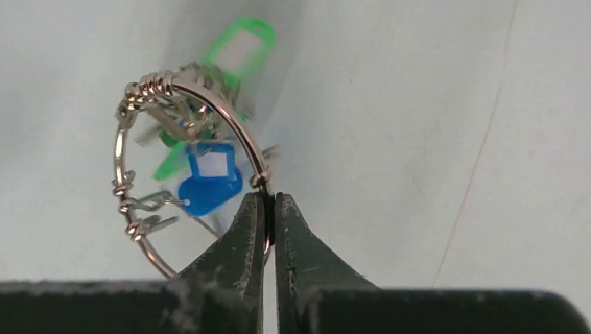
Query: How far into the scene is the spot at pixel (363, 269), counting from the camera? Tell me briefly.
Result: 26.8 centimetres or so.
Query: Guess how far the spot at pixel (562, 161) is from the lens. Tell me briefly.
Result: Roughly 25.2 centimetres from the viewpoint.
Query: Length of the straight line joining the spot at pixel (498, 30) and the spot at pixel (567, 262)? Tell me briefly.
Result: 13.4 centimetres or so.
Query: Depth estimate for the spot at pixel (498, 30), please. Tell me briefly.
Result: 25.0 centimetres or so.
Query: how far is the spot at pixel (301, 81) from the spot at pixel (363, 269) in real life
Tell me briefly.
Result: Around 11.6 centimetres, point to point.
